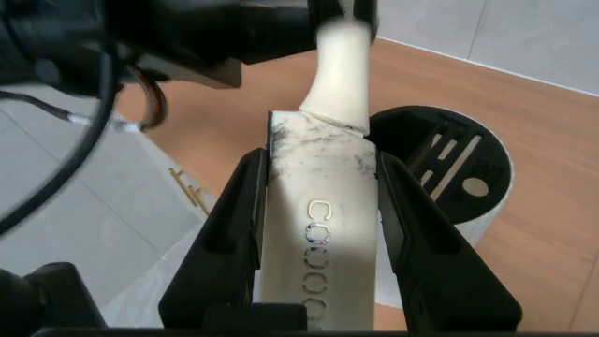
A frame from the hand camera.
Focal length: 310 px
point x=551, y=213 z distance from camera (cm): 40.3
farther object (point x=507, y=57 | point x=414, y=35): point x=414, y=35
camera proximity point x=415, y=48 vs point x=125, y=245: point x=415, y=48
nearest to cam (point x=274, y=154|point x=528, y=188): point x=274, y=154
